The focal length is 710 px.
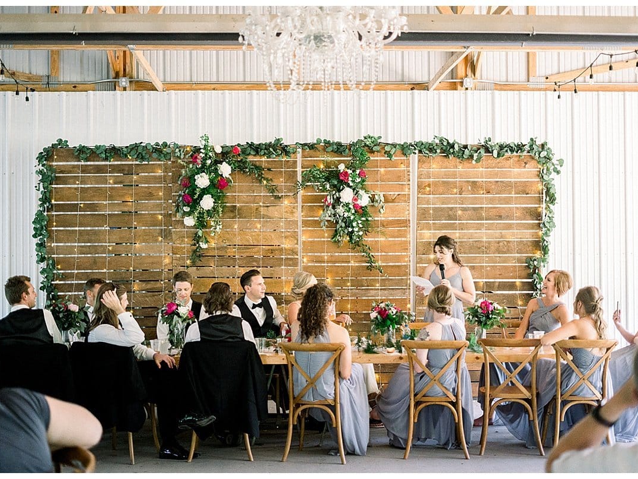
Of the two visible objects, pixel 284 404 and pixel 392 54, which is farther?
pixel 392 54

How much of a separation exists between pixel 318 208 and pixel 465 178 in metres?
1.64

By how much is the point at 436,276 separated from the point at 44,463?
18.0 feet

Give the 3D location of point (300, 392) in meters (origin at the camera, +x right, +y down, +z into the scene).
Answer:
(-0.13, 1.11, 5.14)

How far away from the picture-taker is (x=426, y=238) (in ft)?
25.5

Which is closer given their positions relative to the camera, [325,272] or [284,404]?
[284,404]

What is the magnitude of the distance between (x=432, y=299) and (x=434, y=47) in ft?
6.97

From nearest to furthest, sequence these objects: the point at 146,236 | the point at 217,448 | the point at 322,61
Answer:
the point at 322,61 < the point at 217,448 < the point at 146,236

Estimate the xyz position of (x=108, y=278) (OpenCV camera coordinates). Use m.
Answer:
(-2.30, 0.42, 7.72)

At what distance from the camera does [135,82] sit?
26.5 ft

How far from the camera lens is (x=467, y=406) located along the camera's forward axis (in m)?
5.43

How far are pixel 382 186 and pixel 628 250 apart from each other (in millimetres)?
2902

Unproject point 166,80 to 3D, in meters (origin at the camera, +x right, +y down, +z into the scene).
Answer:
(-1.75, -1.83, 8.10)

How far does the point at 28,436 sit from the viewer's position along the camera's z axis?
218 centimetres

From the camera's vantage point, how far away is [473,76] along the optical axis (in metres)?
8.13

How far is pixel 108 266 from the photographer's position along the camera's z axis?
7.70 m

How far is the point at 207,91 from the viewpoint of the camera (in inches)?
308

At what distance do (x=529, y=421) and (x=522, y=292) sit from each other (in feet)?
7.78

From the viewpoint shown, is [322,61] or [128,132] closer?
[322,61]

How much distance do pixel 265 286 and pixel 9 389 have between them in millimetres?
5140

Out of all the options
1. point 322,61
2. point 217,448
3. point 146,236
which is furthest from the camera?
point 146,236

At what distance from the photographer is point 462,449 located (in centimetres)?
538

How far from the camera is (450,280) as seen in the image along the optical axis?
721cm
